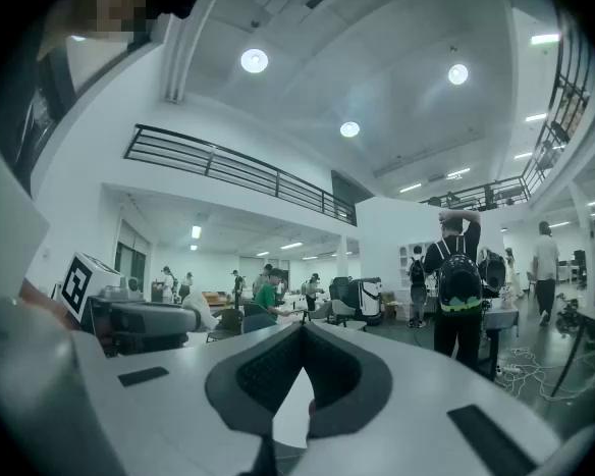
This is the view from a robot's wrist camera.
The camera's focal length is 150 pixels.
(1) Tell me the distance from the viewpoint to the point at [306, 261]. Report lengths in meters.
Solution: 7.30
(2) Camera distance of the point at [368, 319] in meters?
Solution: 3.36
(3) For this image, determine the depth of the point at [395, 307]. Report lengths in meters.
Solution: 3.62
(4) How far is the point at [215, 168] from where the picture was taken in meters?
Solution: 3.12
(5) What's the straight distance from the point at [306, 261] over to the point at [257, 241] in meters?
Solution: 2.61
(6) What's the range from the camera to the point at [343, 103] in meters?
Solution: 3.91
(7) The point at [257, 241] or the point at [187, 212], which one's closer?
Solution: point at [187, 212]
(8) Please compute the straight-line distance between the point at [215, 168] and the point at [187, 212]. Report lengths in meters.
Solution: 1.27
